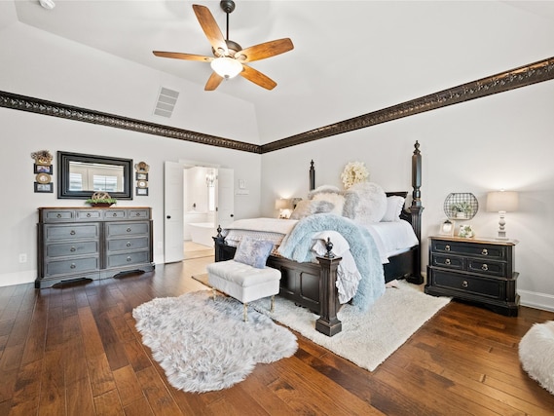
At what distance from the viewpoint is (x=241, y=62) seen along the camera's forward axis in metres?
2.86

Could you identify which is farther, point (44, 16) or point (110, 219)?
point (110, 219)

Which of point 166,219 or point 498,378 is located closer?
point 498,378

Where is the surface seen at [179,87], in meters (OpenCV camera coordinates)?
(-1.80, -2.23, 4.69)

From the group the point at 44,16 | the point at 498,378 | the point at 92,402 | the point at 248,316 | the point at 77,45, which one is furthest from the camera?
the point at 77,45

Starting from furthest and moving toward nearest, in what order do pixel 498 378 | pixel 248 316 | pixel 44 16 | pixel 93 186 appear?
pixel 93 186
pixel 44 16
pixel 248 316
pixel 498 378

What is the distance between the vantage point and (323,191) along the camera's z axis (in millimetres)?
4374

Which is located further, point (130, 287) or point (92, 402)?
point (130, 287)

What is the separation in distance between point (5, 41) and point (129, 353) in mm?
4211

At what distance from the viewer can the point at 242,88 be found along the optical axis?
5.06 meters

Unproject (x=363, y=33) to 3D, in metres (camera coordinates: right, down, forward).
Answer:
(1.13, -2.27, 3.34)

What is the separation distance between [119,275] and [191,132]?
316 centimetres

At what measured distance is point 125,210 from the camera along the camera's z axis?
4.24 m

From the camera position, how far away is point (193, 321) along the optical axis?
2.43 m

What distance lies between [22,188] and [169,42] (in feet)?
10.1

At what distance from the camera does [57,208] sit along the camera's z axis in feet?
12.1

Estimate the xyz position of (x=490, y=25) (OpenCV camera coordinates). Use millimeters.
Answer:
(2371, -2026, 2883)

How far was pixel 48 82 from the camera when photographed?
3765mm

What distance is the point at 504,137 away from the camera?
3183mm

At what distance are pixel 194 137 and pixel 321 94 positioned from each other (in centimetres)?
284

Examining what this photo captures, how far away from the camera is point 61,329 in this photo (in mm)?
2324

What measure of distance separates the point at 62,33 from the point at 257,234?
3724mm

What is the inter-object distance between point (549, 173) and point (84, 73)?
6318 millimetres
